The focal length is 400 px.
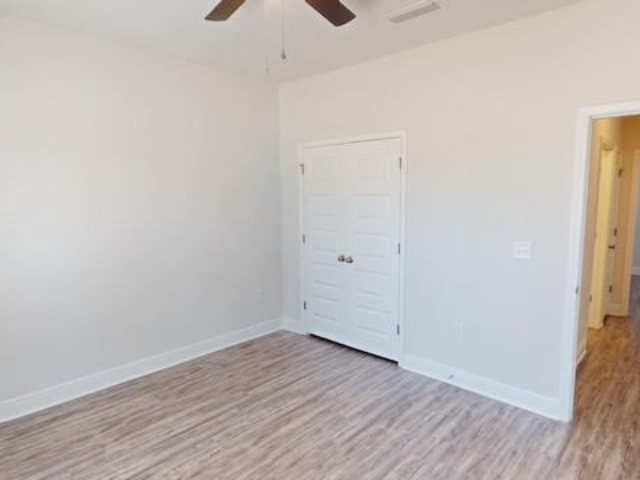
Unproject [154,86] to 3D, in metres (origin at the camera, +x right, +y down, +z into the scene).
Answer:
(-1.43, -1.34, 3.56)

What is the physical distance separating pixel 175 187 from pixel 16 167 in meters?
1.16

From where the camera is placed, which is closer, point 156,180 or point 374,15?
point 374,15

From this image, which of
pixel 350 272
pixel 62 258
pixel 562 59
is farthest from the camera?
pixel 350 272

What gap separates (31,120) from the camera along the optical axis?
2.96 m

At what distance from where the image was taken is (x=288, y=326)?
480 centimetres

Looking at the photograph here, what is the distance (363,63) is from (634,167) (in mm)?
3803

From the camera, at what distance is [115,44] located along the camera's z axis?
130 inches

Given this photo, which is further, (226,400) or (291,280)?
(291,280)

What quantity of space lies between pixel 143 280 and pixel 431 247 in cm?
254

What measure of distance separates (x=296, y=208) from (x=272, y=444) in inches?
101

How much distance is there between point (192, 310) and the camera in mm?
3988

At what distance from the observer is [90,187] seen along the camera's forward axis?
10.7ft

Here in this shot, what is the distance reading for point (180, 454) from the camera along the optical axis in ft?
8.35

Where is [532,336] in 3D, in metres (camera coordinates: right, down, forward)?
(1.57, 0.71, 2.91)

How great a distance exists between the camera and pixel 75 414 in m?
3.03

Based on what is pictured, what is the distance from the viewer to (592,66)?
8.20 ft

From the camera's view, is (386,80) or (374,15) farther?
(386,80)

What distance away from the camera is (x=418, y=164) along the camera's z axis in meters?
3.45

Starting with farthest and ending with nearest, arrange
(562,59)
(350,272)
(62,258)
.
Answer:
(350,272)
(62,258)
(562,59)

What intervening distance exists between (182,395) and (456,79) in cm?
334

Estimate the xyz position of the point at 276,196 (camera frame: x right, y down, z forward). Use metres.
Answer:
(-0.49, -0.50, 4.64)

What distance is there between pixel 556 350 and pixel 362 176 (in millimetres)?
2182
